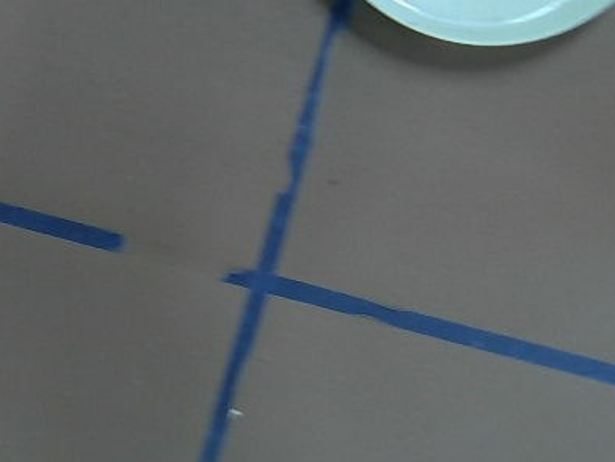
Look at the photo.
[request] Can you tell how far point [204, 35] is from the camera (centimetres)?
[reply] Estimated at 36.1 cm.
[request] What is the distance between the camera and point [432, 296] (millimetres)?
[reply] It's roughly 373 mm from the lens.
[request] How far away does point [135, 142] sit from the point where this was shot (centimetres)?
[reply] 35.8 cm or so.
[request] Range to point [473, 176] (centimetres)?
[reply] That's 37.5 cm.
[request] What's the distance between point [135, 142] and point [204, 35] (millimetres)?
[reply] Around 64 mm.
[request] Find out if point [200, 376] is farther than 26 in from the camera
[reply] no
